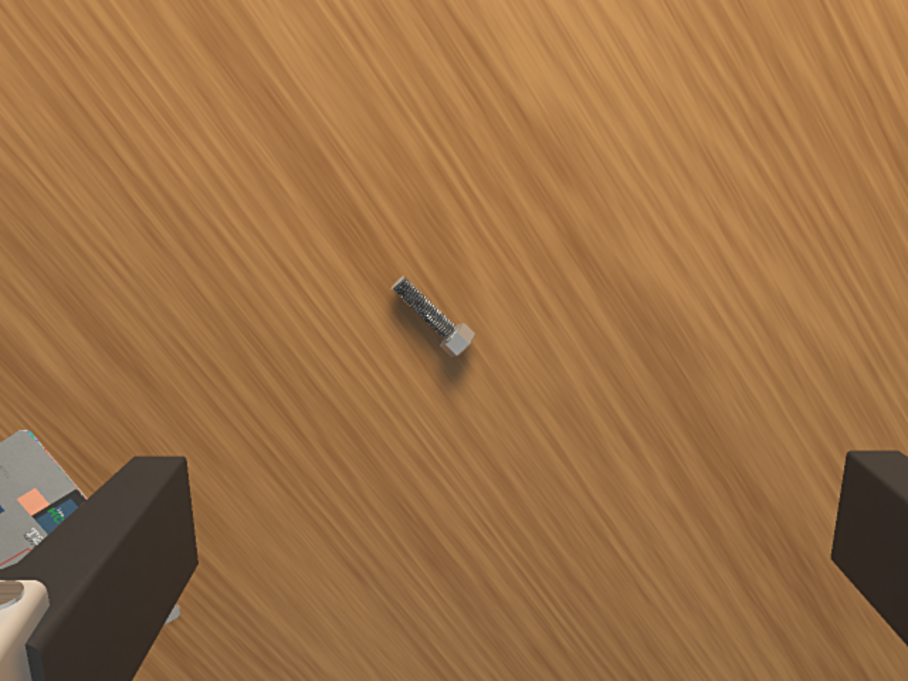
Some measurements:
Find the gripper displacement, left-right and up-down in the camera view, that aligns it with the spot at column 714, row 40. In m, please.

right by 0.066 m, up by 0.079 m

Teleop check — nudging the hand 0.3 m forward, would it still be short of the bolt near column 436, row 319?

no

Is the spot at column 636, row 295 within a radius of 0.25 m around the gripper fingertips?

yes

Need depth of the spot at column 97, row 67 from the camera. In m, please.

approximately 0.217 m

